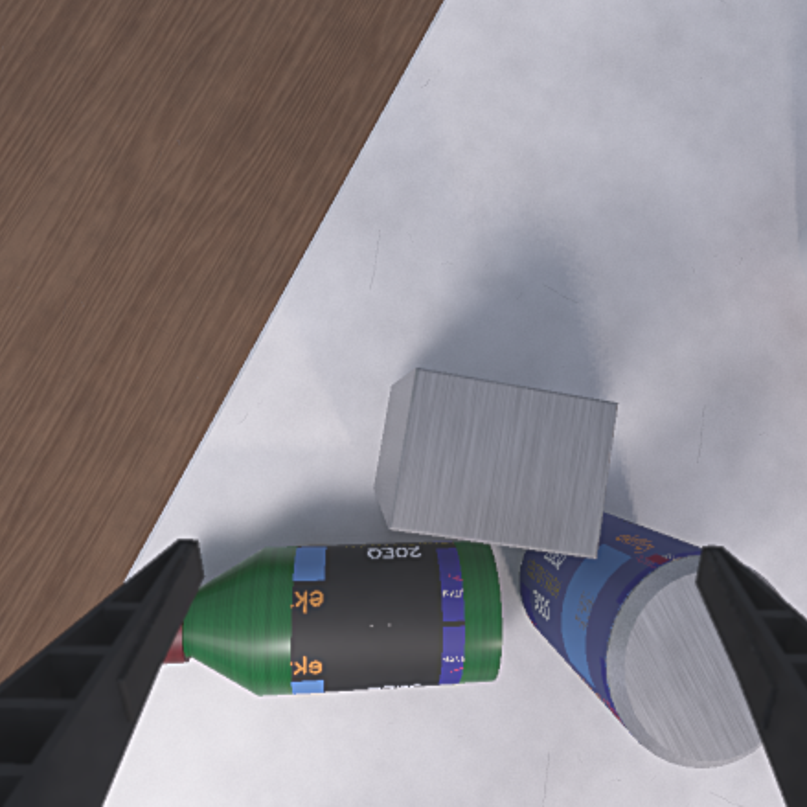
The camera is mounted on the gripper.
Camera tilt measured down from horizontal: 85°
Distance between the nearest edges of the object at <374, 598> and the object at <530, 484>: 1.3 cm
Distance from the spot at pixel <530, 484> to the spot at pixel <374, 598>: 9.5 cm
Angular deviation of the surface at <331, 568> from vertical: 36°
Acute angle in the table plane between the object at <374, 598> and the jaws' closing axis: 1°
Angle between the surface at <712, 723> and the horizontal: 0°
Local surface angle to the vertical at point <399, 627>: 85°
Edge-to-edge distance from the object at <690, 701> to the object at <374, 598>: 2.0 cm
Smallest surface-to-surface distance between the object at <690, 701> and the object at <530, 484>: 1.7 cm
